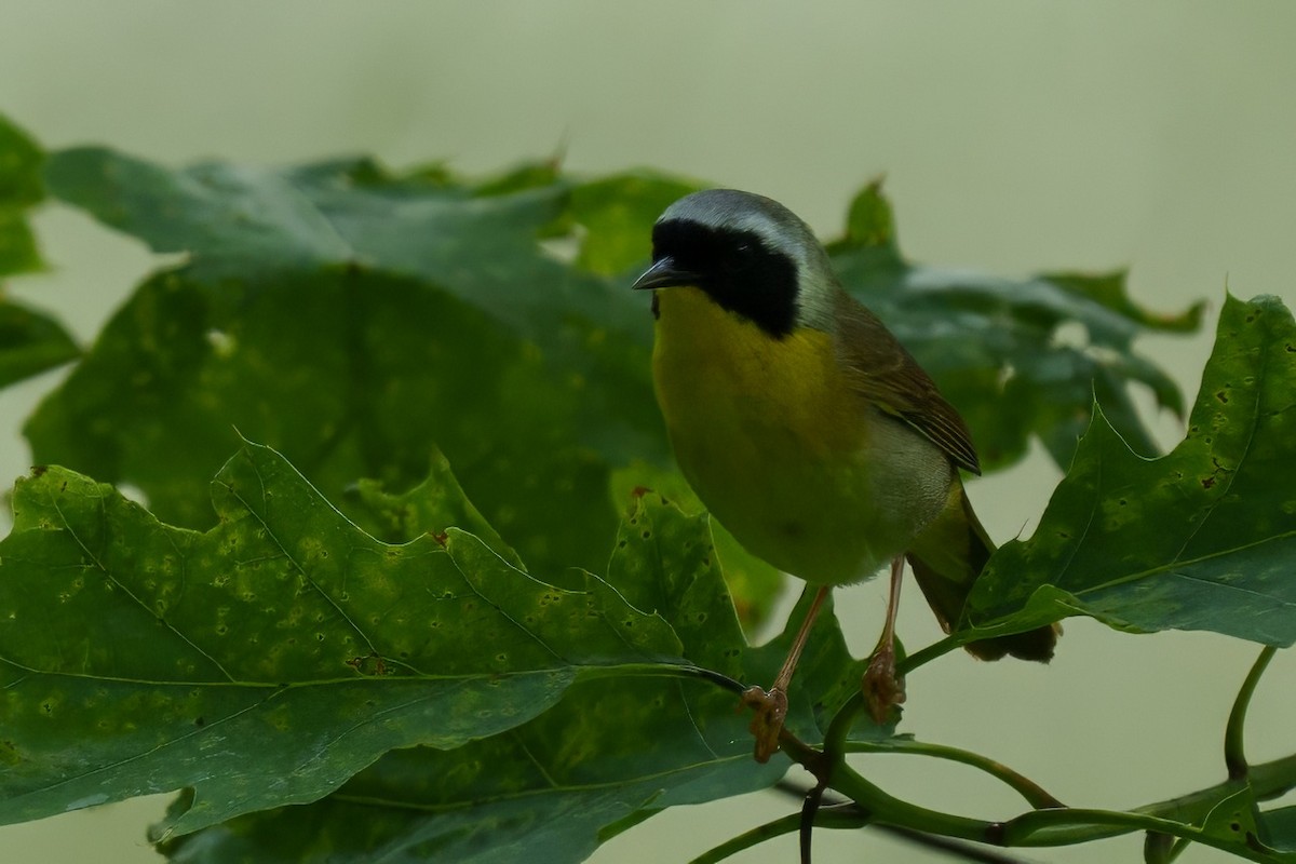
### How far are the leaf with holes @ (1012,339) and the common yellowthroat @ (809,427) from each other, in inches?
Looks like 3.8 inches.

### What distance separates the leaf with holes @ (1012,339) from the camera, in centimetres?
Close to 40.6 centimetres.

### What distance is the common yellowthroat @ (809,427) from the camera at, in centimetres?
Around 31.9 centimetres.

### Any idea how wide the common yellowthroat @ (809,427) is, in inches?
Just about 1.4 inches.

